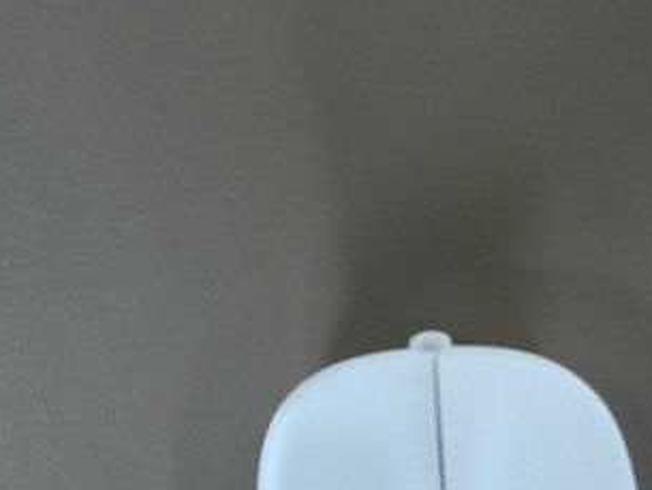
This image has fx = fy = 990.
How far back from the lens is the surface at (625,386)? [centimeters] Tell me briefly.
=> Along the camera's viewing axis, the surface at (625,386) is 15 cm out.
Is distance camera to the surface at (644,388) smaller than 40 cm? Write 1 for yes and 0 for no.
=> 1
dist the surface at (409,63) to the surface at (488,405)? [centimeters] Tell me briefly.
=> The distance of the surface at (409,63) from the surface at (488,405) is about 5 cm.
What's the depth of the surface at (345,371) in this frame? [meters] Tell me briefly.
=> In this image, the depth of the surface at (345,371) is roughly 0.14 m.
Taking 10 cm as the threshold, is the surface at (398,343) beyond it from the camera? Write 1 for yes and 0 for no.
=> 1
